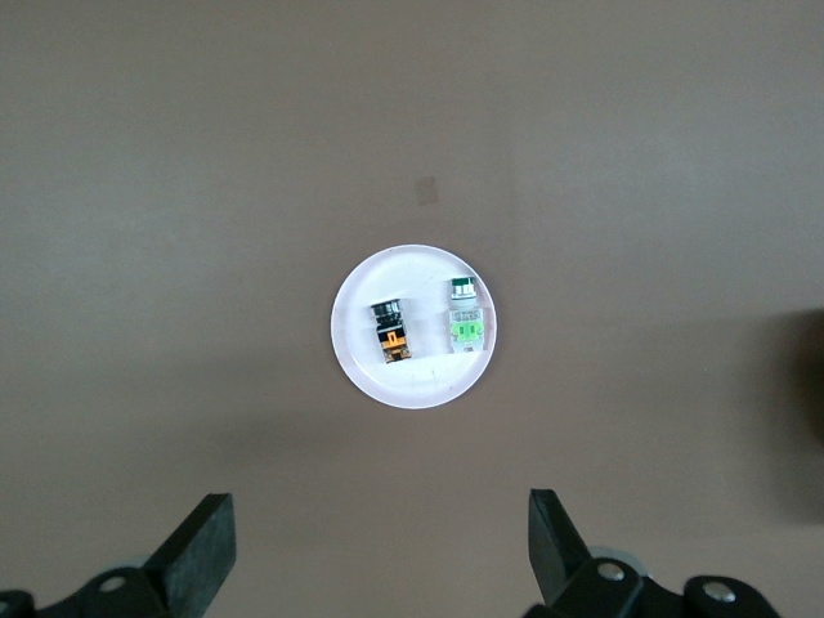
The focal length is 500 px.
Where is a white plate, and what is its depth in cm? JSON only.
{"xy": [413, 273], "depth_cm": 56.5}
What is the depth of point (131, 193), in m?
0.562
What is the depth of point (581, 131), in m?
0.543
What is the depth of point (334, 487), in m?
0.594
